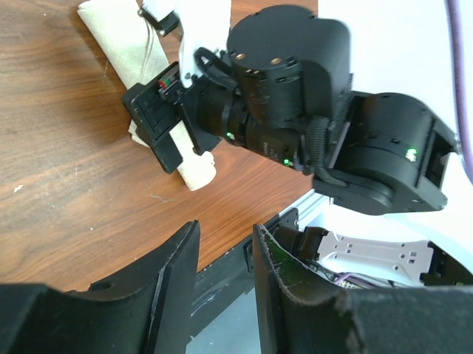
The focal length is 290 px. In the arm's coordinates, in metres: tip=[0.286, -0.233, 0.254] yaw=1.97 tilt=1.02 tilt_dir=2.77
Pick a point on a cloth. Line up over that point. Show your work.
Cloth: pixel (130, 44)
Spot straight below the gripper: (61, 173)
Gap right in the picture ≈ 0.068 m
Gap up in the picture ≈ 0.136 m
Picture right, in the arm's axes = (cos(yaw), sin(yaw)) = (cos(1.97), sin(1.97)) = (-0.389, 0.921)
Picture up, in the arm's axes = (-sin(yaw), cos(yaw)) = (-0.921, -0.389)
Move = gap right × picture right + gap up × picture up = 0.068 × (-0.389, 0.921) + 0.136 × (-0.921, -0.389) = (-0.152, 0.010) m
Goal = tip + move = (0.286, -0.233) + (-0.152, 0.010) = (0.134, -0.223) m
Distance to move = √((-0.152)² + 0.010²) = 0.152 m
Already lined up (within 0.02 m)? 0.152 ≥ 0.02, so no
